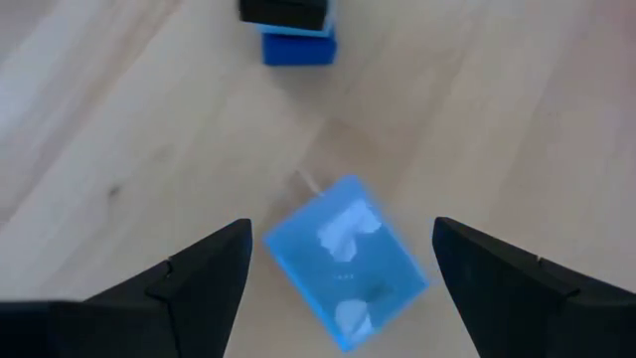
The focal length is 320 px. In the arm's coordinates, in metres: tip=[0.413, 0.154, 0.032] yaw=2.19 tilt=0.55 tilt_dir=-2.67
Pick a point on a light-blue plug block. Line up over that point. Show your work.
Light-blue plug block: pixel (343, 258)
Spot straight below the gripper: (341, 235)
Error right in the image ≈ 0.001 m
Error up in the image ≈ -0.008 m
Image right, in the arm's axes = (cos(yaw), sin(yaw)) = (cos(2.19), sin(2.19)) = (-0.580, 0.814)
Image up, in the arm's axes = (-sin(yaw), cos(yaw)) = (-0.814, -0.580)
Move = error right × image right + error up × image up = 0.001 × (-0.580, 0.814) + (-0.008) × (-0.814, -0.580) = (0.006, 0.005) m
Goal = tip + move = (0.413, 0.154) + (0.006, 0.005) = (0.419, 0.159) m
Length of the move = √(0.006² + 0.005²) = 0.008 m
Lined up to begin with (within 0.02 m)? 0.008 < 0.02, so yes
